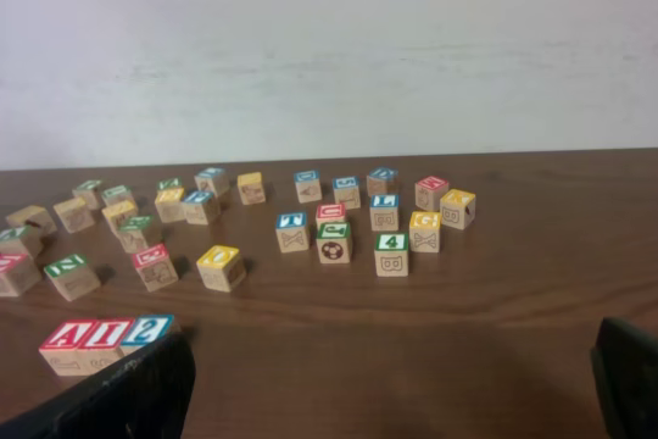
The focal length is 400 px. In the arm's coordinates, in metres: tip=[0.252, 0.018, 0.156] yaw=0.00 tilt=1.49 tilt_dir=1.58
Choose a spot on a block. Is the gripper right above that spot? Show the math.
Block: pixel (219, 264)
Where the gripper would land: below the picture
Offset right in the picture ≈ -0.161 m
Offset up in the picture ≈ 0.226 m
Picture right, in the arm's axes = (cos(yaw), sin(yaw)) = (cos(0.00), sin(0.00)) = (1.000, 0.000)
Picture up, in the arm's axes = (-sin(yaw), cos(yaw)) = (0.000, 1.000)
Move = offset right * picture right + offset up * picture up = -0.161 * (1.000, 0.000) + 0.226 * (0.000, 1.000) = (-0.161, 0.226) m
New position = tip + move = (0.252, 0.018) + (-0.161, 0.226) = (0.091, 0.244) m
Distance to move = sqrt((-0.161)^2 + 0.226^2) = 0.277 m
Lined up (within 0.02 m)? 0.277 >= 0.02, so no
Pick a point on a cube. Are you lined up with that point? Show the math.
Cube: pixel (457, 201)
Where the gripper would land: below the picture
Offset right in the picture ≈ 0.068 m
Offset up in the picture ≈ 0.316 m
Picture right, in the arm's axes = (cos(yaw), sin(yaw)) = (cos(0.00), sin(0.00)) = (1.000, 0.000)
Picture up, in the arm's axes = (-sin(yaw), cos(yaw)) = (0.000, 1.000)
Move = offset right * picture right + offset up * picture up = 0.068 * (1.000, 0.000) + 0.316 * (0.000, 1.000) = (0.068, 0.316) m
New position = tip + move = (0.252, 0.018) + (0.068, 0.316) = (0.320, 0.334) m
Distance to move = sqrt(0.068^2 + 0.316^2) = 0.323 m
Lined up (within 0.02 m)? 0.323 >= 0.02, so no
